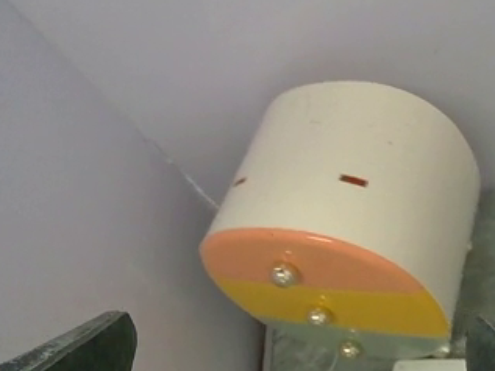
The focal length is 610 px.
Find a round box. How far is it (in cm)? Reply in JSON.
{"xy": [339, 234], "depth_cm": 46.6}
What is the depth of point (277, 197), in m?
0.500
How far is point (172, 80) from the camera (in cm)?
60.0
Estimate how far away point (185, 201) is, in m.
0.699
